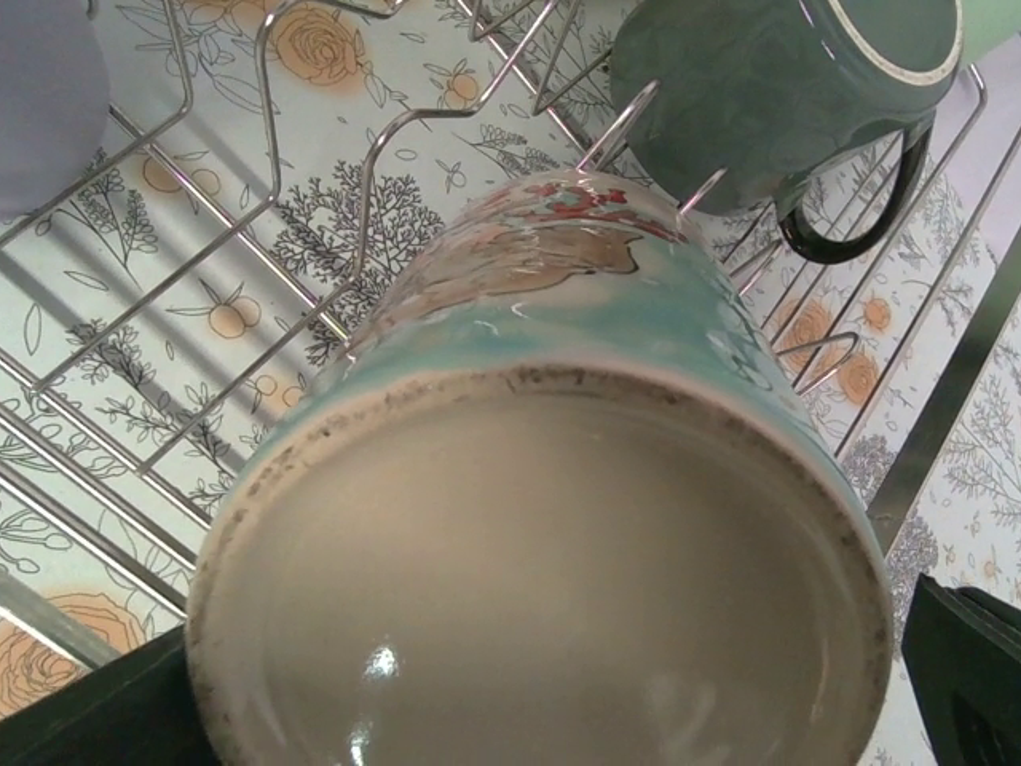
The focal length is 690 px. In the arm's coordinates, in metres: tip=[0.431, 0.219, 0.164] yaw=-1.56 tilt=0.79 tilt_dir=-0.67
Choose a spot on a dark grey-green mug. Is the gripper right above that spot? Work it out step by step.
Dark grey-green mug: pixel (796, 78)
Going straight down, the gripper lands at: (608, 632)
Gap right in the image ≈ 0.097 m
Gap up in the image ≈ 0.141 m
Image right, in the arm's axes = (cos(yaw), sin(yaw)) = (cos(-1.56), sin(-1.56)) = (0.011, -1.000)
Image up, in the arm's axes = (-sin(yaw), cos(yaw)) = (1.000, 0.011)
Move = gap right × image right + gap up × image up = 0.097 × (0.011, -1.000) + 0.141 × (1.000, 0.011) = (0.142, -0.095) m
Target = tip + move = (0.431, 0.219) + (0.142, -0.095) = (0.573, 0.124) m
Distance to move = √(0.142² + (-0.095)²) = 0.171 m
Lined up (within 0.02 m)? 0.171 ≥ 0.02, so no
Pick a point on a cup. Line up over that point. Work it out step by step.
Cup: pixel (543, 562)
Going straight down, the gripper lands at: (608, 632)
Gap right in the image ≈ -0.019 m
Gap up in the image ≈ 0.012 m
Image right, in the arm's axes = (cos(yaw), sin(yaw)) = (cos(-1.56), sin(-1.56)) = (0.011, -1.000)
Image up, in the arm's axes = (-sin(yaw), cos(yaw)) = (1.000, 0.011)
Move = gap right × image right + gap up × image up = -0.019 × (0.011, -1.000) + 0.012 × (1.000, 0.011) = (0.012, 0.019) m
Target = tip + move = (0.431, 0.219) + (0.012, 0.019) = (0.443, 0.238) m
Distance to move = √(0.012² + 0.019²) = 0.022 m
Lined up before the move (within 0.02 m)? 0.022 ≥ 0.02, so no
